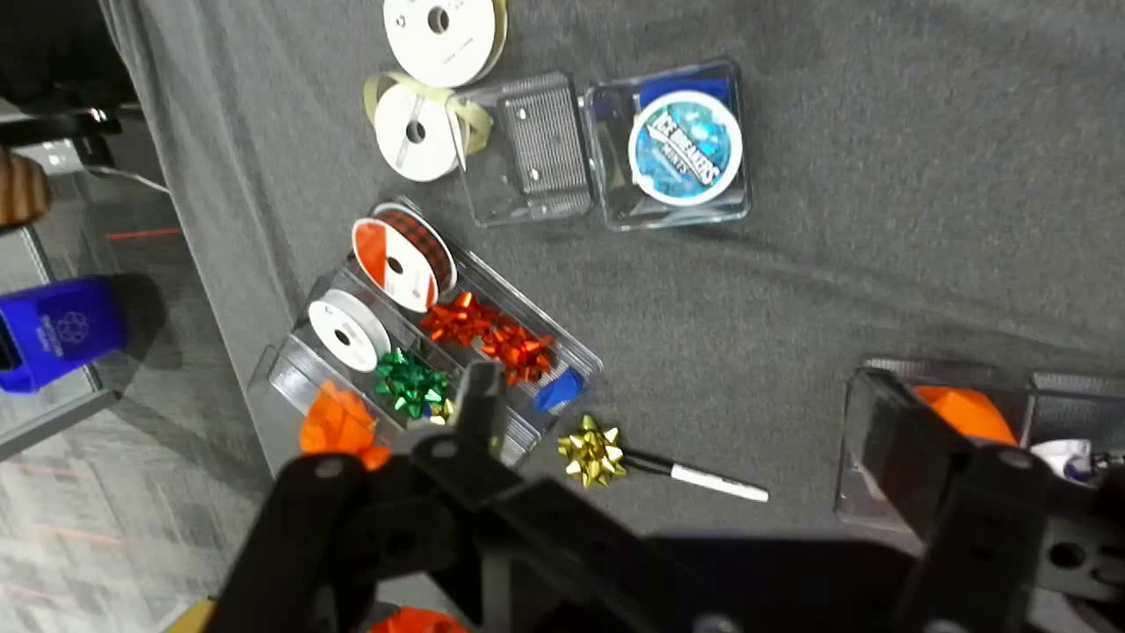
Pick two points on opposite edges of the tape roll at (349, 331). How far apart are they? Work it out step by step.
Actual span ≈ 7.4 cm
Edge pixels: (319, 300), (377, 358)
Apparent span = √((377 − 319)² + (358 − 300)²) = 82 px
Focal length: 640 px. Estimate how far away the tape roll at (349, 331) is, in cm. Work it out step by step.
Depth = focal length × actual span ÷ apparent span = 640 × 7.4 ÷ 82 = 57.8 cm
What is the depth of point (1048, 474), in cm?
11.2
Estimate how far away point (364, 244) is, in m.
0.578
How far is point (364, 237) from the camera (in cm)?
57.5
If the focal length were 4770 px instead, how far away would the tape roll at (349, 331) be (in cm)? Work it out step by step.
Depth = focal length × actual span ÷ apparent span = 4770 × 7.4 ÷ 82 = 430.5 cm
